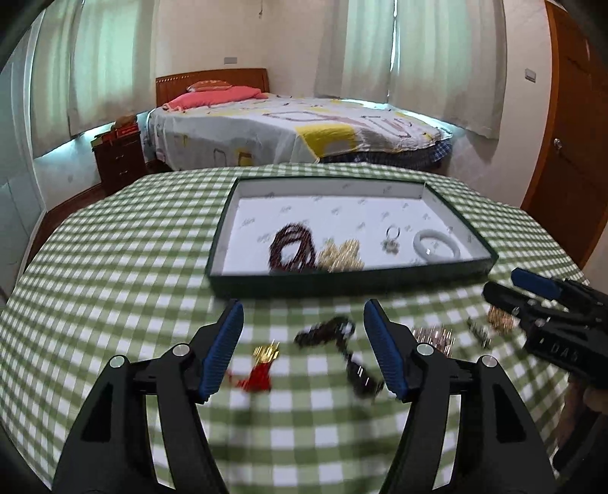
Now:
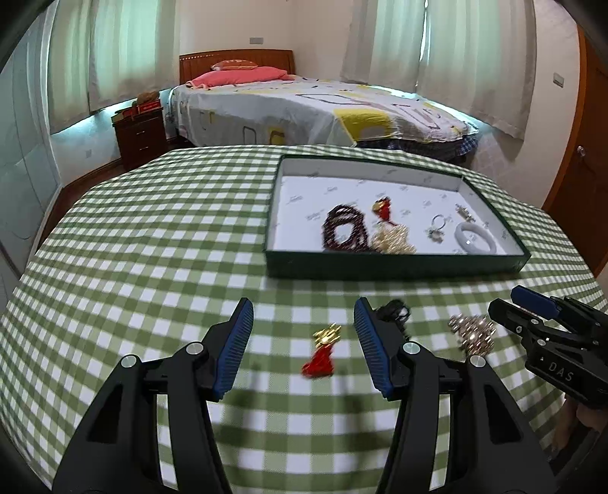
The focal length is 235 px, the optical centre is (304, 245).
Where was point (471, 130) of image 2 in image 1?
[445, 135]
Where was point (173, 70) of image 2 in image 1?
[150, 93]
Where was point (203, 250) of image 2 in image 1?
[161, 275]
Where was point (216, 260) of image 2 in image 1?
[171, 284]
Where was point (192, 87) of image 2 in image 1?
[168, 109]
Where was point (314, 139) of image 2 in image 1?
[279, 158]
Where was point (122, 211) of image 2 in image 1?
[95, 238]
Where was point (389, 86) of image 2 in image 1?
[361, 98]
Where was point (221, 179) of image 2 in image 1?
[183, 205]
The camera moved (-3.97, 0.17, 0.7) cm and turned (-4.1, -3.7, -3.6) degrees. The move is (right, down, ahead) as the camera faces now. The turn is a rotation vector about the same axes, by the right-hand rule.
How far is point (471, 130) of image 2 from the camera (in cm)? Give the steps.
Match in image 1: (445, 135)
Lens distortion: too large to triangulate
Estimated depth: about 114.0 cm
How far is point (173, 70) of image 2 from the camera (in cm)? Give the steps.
Match in image 1: (150, 93)
Lens distortion: too large to triangulate
Estimated depth: about 142.5 cm
